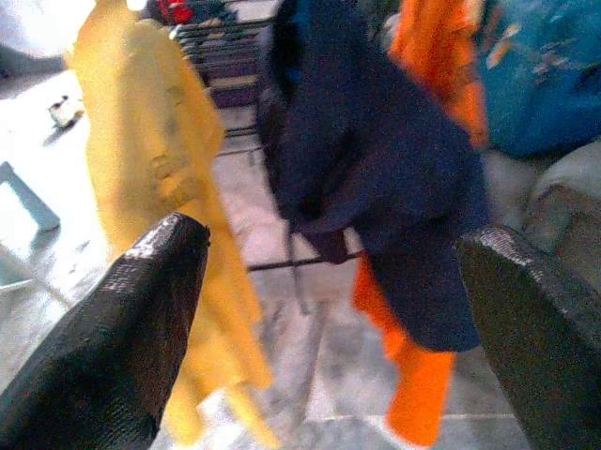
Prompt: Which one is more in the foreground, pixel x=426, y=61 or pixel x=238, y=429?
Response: pixel x=426, y=61

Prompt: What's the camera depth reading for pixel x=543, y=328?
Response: about 6.7 cm

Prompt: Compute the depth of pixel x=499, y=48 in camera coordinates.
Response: about 66.2 cm

